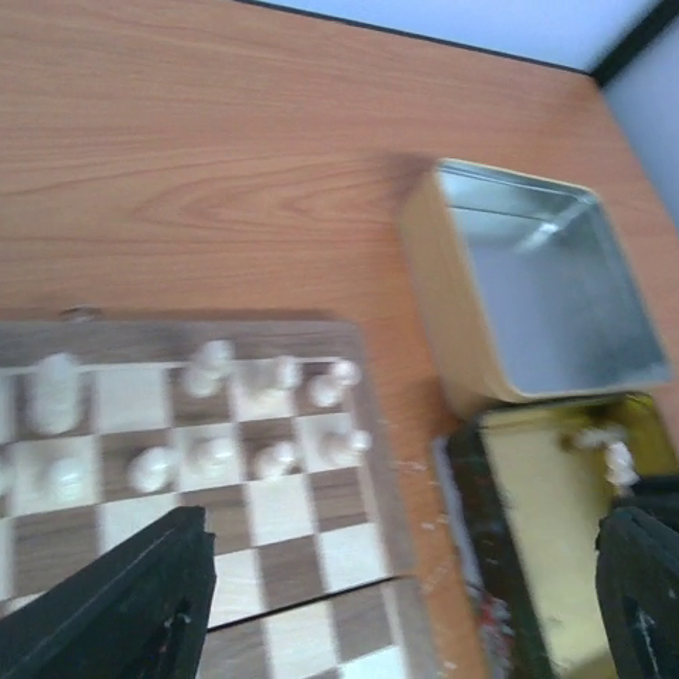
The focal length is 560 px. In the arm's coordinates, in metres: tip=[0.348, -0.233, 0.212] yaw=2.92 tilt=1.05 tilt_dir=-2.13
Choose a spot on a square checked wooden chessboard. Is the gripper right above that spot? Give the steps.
Square checked wooden chessboard: at (316, 531)
Where the gripper would land: (182, 612)
Gap right in the image: about 0.051 m
Gap up in the image: about 0.037 m
Image right, in the arm's axes = (cos(yaw), sin(yaw)) = (cos(2.92), sin(2.92)) = (-0.976, 0.220)
Image up, in the arm's axes = (-sin(yaw), cos(yaw)) = (-0.220, -0.976)
Move = gap right * image right + gap up * image up = 0.051 * (-0.976, 0.220) + 0.037 * (-0.220, -0.976) = (-0.058, -0.025) m
Goal = tip + move = (0.348, -0.233) + (-0.058, -0.025) = (0.290, -0.258) m
Length of the move = sqrt((-0.058)^2 + (-0.025)^2) = 0.063 m
Lined up (within 0.02 m)? 0.063 >= 0.02, so no
